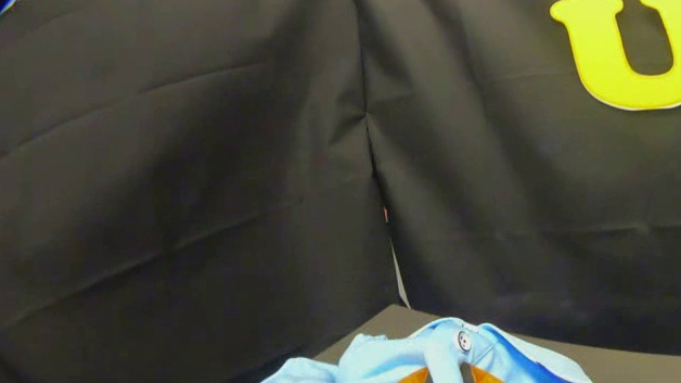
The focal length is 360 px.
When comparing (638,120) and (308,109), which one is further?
(308,109)

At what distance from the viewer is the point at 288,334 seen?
76.1 cm

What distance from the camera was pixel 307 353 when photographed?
772mm

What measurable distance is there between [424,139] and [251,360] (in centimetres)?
71.3

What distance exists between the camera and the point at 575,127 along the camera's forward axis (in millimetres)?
608

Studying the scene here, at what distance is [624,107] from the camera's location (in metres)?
0.526

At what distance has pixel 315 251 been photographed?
2.603 feet

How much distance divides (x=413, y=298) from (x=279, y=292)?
14.43 inches

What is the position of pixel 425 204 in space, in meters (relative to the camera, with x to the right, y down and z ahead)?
(0.199, 0.034, 0.817)

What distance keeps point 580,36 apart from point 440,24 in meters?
0.316

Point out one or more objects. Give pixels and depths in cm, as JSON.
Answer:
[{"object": "grey mat", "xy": [655, 377], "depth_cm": 15.7}]

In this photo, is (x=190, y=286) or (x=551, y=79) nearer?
(x=551, y=79)

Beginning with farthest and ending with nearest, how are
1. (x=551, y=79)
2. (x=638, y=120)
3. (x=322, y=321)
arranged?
(x=322, y=321) → (x=551, y=79) → (x=638, y=120)

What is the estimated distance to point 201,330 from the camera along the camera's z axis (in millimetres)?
699

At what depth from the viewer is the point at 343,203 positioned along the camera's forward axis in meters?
0.818

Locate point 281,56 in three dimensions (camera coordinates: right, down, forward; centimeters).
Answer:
(-16.1, -35.9, 78.4)

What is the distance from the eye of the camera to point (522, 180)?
71.3 centimetres

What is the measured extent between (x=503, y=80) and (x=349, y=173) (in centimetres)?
41.9
